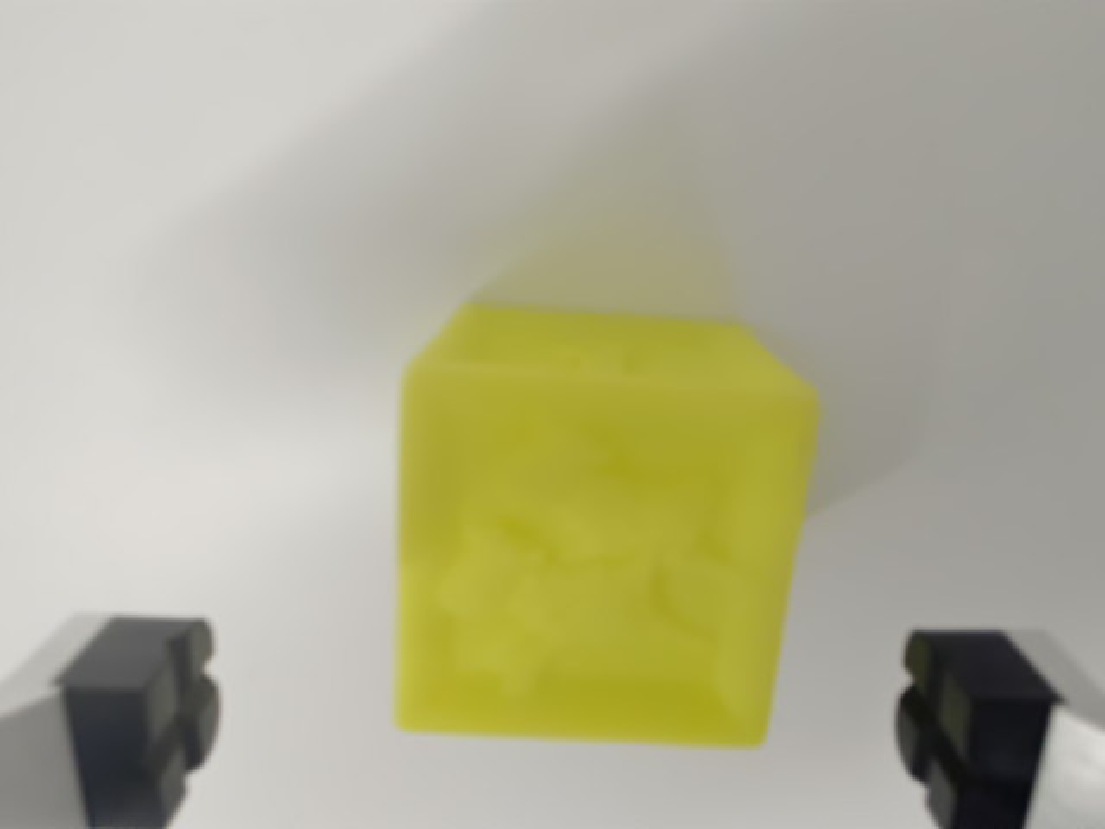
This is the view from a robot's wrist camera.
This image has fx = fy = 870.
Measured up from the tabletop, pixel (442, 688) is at five centimetres.
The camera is sixteen centimetres above the tabletop.
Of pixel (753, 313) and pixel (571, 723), pixel (571, 723) is higher.
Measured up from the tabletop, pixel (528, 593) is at five centimetres.
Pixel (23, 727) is nine centimetres above the tabletop.
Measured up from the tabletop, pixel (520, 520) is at five centimetres.
